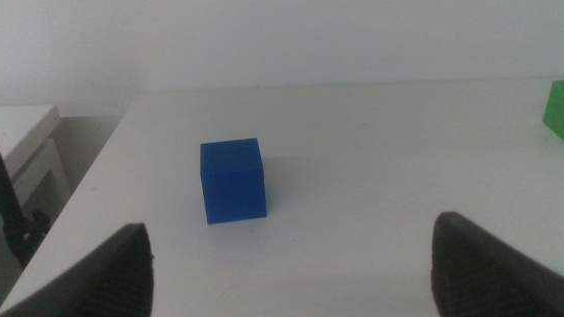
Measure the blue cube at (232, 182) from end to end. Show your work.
Real span ≈ 6.7 cm
Endpoints: (228, 141), (237, 220)
Apparent span = √((237 − 228)² + (220 − 141)²) = 80 px
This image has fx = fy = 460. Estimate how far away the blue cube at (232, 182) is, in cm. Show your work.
Distance = focal length × real span / apparent span = 460 × 6.7 / 80 = 38.5 cm
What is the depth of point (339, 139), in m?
0.504
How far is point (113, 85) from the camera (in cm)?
64.6
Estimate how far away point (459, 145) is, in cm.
47.9
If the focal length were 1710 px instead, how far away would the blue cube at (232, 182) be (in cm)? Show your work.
Distance = focal length × real span / apparent span = 1710 × 6.7 / 80 = 143.2 cm
